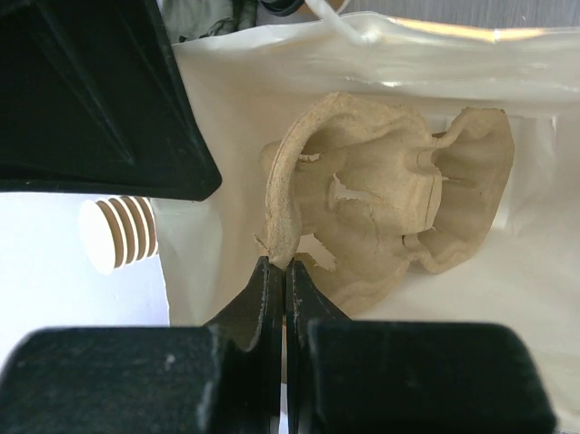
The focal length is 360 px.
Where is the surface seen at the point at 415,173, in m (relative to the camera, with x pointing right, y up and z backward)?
(0.063, 0.022, -0.178)

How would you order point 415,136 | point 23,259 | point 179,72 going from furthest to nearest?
point 23,259 → point 415,136 → point 179,72

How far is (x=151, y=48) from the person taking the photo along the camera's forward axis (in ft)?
0.30

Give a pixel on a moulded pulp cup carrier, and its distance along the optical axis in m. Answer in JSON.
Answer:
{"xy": [389, 202], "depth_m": 0.186}

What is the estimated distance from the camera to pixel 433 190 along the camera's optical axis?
0.614 feet

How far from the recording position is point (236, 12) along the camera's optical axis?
518mm

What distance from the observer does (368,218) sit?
0.620ft

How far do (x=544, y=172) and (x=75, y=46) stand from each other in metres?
0.35

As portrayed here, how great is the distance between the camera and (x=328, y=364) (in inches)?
1.29

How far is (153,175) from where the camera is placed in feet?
0.37

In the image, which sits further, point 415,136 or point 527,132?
point 527,132

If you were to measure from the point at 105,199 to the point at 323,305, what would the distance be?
40.1 cm

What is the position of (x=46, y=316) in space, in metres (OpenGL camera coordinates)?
(-0.430, -0.176, -0.624)

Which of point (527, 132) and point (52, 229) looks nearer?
point (527, 132)

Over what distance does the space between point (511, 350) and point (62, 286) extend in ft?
2.44

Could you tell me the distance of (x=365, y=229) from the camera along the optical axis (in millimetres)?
189

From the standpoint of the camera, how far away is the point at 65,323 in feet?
2.13

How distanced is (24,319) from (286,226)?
670 mm
